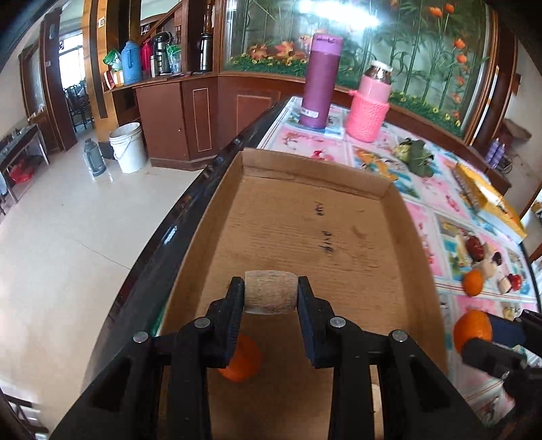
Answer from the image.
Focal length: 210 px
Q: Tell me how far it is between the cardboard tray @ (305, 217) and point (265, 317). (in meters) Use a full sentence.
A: Point (265, 317) lies at a distance from the cardboard tray @ (305, 217) of about 0.118 m.
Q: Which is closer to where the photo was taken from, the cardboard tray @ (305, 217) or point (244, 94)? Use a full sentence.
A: In the comparison between the cardboard tray @ (305, 217) and point (244, 94), the closer to the camera is the cardboard tray @ (305, 217).
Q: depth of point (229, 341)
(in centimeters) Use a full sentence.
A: From the lens, point (229, 341) is about 7.4 cm away.
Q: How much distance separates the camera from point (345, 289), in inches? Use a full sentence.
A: Point (345, 289) sits 6.7 in from the camera.
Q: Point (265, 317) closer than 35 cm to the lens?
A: Yes
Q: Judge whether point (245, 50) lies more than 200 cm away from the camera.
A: No
